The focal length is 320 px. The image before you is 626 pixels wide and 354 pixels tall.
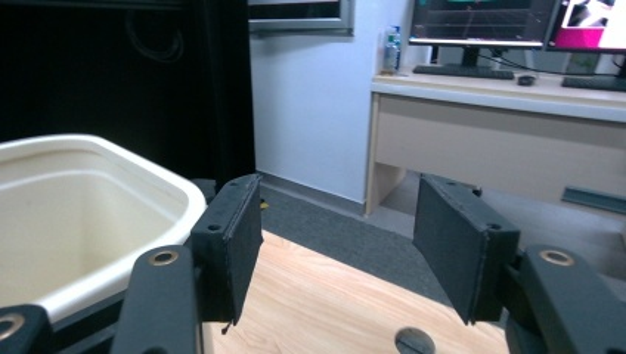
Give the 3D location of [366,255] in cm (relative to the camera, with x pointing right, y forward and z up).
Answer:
(24.8, 144.8, -35.8)

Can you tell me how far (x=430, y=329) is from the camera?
42.0 centimetres

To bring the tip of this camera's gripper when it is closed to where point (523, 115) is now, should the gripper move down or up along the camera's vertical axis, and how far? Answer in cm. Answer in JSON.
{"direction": "up", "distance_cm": 23.1}

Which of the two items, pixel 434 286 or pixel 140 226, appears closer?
pixel 140 226

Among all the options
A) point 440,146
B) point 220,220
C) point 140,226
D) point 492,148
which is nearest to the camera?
point 220,220

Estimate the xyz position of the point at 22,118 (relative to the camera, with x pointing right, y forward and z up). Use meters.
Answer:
(-1.032, 1.137, 0.208)

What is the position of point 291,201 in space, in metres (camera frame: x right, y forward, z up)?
(-0.119, 1.886, -0.144)

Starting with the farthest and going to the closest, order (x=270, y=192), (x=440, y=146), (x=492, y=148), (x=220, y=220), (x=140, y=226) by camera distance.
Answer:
(x=270, y=192) > (x=440, y=146) > (x=492, y=148) > (x=140, y=226) > (x=220, y=220)

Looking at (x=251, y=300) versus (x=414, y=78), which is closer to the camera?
(x=251, y=300)

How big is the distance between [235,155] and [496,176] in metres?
1.26

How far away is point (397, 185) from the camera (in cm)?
204.2

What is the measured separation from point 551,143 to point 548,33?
0.53 metres

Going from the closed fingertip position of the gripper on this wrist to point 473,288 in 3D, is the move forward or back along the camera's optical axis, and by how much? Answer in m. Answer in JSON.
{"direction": "back", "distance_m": 0.038}

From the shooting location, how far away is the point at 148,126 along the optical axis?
59.81 inches

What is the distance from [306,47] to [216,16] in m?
0.43

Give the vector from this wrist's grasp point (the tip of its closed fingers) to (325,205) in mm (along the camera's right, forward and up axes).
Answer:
(69, 1725, -159)

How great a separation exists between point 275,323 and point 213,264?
0.40 m

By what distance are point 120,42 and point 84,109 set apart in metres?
0.31

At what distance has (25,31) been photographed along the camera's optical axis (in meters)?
1.07

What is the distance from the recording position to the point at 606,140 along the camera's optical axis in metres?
1.06

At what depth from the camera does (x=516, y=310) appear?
0.07m

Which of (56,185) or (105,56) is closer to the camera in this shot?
(56,185)

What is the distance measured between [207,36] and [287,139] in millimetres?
684

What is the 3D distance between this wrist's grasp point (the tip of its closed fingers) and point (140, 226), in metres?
0.15

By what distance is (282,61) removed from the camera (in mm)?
1682

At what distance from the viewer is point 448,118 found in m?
1.33

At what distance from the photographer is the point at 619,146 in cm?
104.3
